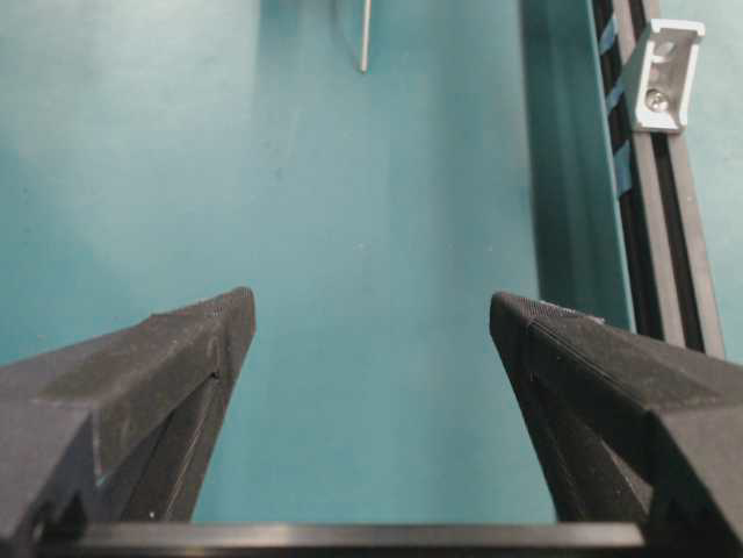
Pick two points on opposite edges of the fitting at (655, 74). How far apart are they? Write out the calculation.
Real size ≈ 2.5 cm
Endpoints: (622, 68), (692, 81)
Size in the image = sqrt((692 - 622)^2 + (81 - 68)^2) = 71 px
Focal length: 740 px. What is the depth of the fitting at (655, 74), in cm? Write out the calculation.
Distance from the camera = focal length * real size / size in the image = 740 * 2.5 / 71 = 26.1 cm
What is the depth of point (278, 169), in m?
0.290
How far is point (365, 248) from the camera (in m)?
0.278
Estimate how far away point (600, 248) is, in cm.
28.4
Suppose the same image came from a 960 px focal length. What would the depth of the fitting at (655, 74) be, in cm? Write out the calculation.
Distance from the camera = focal length * real size / size in the image = 960 * 2.5 / 71 = 33.8 cm
